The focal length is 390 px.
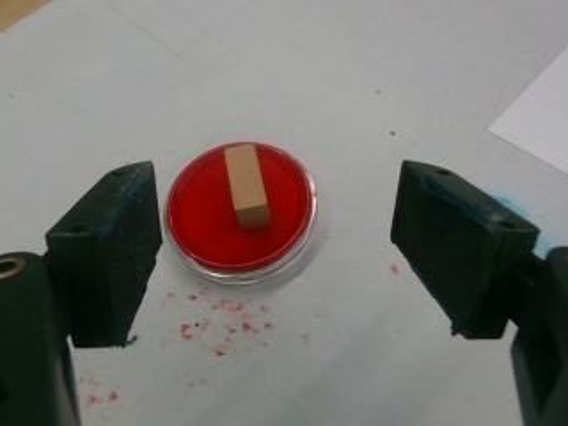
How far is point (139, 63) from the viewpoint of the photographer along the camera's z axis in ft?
0.92

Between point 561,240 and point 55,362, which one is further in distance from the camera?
point 561,240

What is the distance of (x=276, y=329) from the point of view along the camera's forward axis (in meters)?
0.18

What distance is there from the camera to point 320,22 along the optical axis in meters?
0.28

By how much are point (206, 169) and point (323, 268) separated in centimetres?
8.4

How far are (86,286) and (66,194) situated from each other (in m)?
0.18

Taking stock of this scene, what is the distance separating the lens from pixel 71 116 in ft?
0.86

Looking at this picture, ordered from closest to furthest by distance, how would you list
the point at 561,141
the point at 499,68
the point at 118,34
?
the point at 561,141, the point at 499,68, the point at 118,34

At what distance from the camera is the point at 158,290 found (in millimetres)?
195

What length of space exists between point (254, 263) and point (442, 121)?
0.14 metres

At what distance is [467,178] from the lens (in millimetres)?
213

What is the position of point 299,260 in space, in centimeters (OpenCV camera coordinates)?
(0.7, 2.4, 19.8)

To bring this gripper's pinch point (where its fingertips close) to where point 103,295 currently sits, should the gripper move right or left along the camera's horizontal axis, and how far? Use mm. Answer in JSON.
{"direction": "left", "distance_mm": 33}

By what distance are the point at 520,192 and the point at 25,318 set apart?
222 millimetres

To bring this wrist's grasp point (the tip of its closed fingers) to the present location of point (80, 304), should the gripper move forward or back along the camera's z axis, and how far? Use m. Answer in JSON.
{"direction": "back", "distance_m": 0.033}

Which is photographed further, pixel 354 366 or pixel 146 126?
pixel 146 126

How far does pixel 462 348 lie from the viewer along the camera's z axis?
0.17m

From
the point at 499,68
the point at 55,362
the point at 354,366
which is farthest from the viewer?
the point at 499,68

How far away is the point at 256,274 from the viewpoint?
0.602ft

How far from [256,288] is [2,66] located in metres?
0.28

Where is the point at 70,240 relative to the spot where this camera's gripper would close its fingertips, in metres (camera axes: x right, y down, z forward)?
(-0.038, 0.010, -0.037)

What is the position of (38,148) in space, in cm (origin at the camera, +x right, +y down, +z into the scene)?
(-16.7, -4.4, 24.9)

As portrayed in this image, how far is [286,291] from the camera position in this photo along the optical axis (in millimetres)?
190

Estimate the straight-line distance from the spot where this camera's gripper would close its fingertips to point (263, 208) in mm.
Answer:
69

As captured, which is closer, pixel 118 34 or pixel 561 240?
pixel 561 240

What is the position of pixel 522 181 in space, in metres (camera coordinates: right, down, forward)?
(0.124, -0.016, 0.209)

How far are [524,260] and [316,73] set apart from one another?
0.21 meters
